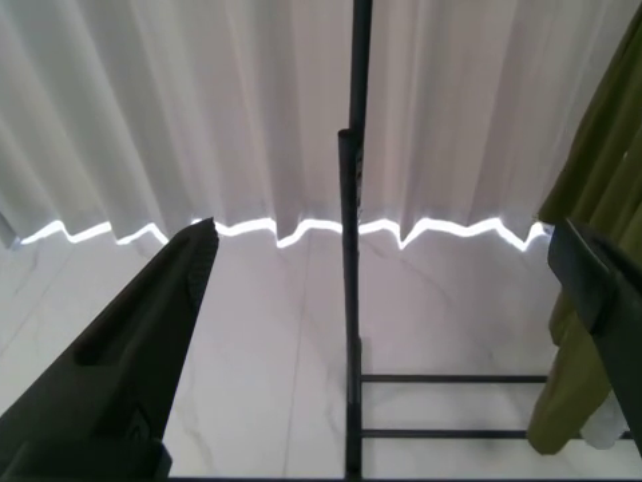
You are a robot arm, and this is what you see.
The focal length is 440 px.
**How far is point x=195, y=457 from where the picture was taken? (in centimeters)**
Close to 101.2 cm.

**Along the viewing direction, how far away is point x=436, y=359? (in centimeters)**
Somewhere near 115.0 cm.

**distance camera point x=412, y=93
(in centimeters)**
Close to 117.5 cm.

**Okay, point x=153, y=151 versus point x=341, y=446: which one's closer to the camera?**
The closer one is point x=341, y=446.

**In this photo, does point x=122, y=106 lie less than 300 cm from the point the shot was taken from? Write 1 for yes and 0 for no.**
1

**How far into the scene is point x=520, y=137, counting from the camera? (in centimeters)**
I'd estimate 124.5 cm.

